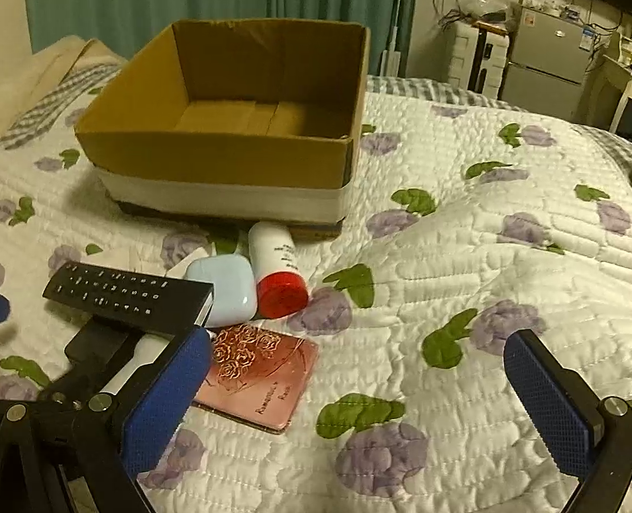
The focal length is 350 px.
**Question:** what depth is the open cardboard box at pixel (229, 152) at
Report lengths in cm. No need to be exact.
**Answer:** About 22cm

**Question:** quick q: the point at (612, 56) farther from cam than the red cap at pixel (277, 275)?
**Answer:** Yes

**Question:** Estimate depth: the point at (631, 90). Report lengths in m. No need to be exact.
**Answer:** About 1.01m

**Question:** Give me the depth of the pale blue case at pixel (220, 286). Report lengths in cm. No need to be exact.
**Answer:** About 23cm

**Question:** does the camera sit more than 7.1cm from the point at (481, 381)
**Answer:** Yes

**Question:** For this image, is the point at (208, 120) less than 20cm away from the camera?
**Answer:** No

